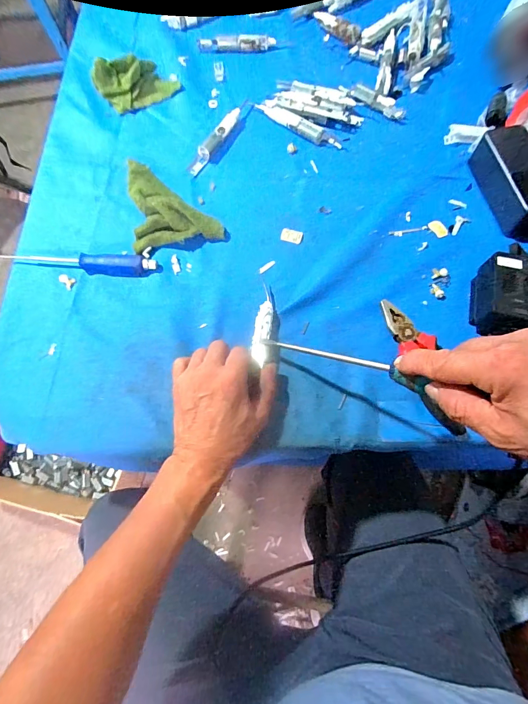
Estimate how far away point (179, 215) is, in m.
0.444
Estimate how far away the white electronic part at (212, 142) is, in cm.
50.4
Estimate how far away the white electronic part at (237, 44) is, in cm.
57.7
